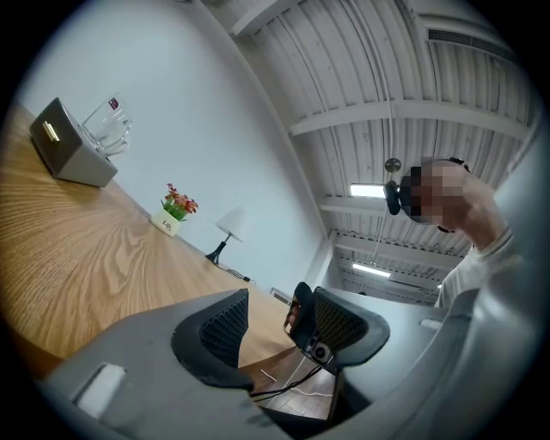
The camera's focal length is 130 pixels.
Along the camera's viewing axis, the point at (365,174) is 74 in out.
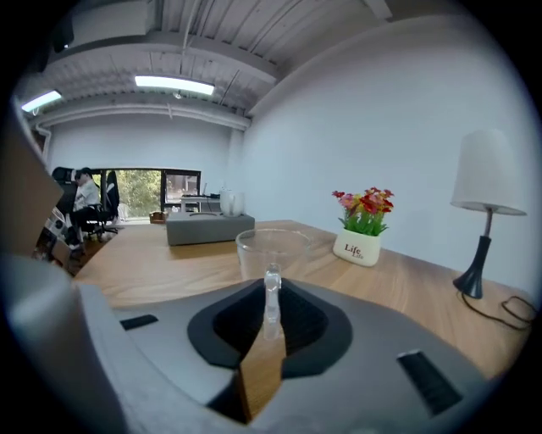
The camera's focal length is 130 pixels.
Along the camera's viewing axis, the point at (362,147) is 31 in out.
